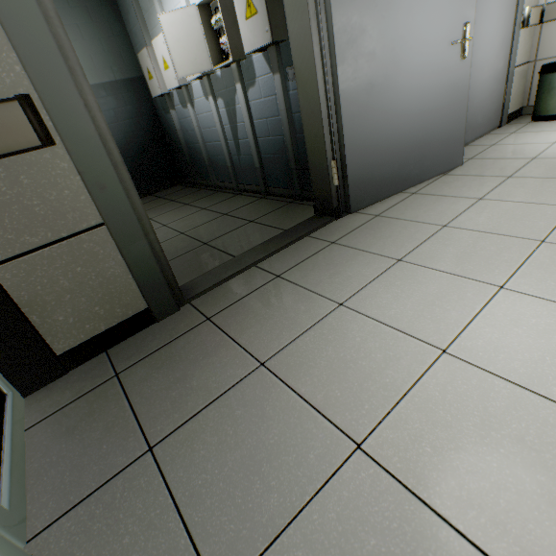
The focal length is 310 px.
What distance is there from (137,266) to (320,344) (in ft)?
3.28

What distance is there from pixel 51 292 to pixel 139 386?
603mm

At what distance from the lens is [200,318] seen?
5.52 ft

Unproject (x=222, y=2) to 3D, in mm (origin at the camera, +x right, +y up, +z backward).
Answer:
(-460, 2257, -2495)

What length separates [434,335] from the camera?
124cm

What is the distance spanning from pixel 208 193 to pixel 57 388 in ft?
10.6

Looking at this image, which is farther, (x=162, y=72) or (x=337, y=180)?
(x=162, y=72)

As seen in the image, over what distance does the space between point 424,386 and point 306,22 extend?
6.82 feet

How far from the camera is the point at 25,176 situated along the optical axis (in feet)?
4.01

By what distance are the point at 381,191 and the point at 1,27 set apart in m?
2.30

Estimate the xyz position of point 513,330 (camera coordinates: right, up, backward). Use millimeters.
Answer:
(886, -199, -1181)

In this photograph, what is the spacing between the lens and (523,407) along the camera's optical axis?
93cm

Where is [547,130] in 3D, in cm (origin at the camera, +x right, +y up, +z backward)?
(287, 157, -332)

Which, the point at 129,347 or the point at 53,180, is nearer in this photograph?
the point at 53,180

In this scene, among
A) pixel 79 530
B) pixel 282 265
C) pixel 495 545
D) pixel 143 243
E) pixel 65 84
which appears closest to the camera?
pixel 495 545

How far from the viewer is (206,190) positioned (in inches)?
173

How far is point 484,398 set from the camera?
3.22 feet

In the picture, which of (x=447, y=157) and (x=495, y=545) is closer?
(x=495, y=545)

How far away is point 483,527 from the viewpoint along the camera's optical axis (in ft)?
2.37

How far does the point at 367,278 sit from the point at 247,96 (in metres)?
2.34

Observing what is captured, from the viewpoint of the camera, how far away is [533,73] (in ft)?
12.7

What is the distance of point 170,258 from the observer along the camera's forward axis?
2.50 metres

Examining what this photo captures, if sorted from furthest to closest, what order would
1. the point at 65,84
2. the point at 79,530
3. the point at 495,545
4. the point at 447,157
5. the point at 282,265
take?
1. the point at 447,157
2. the point at 282,265
3. the point at 65,84
4. the point at 79,530
5. the point at 495,545
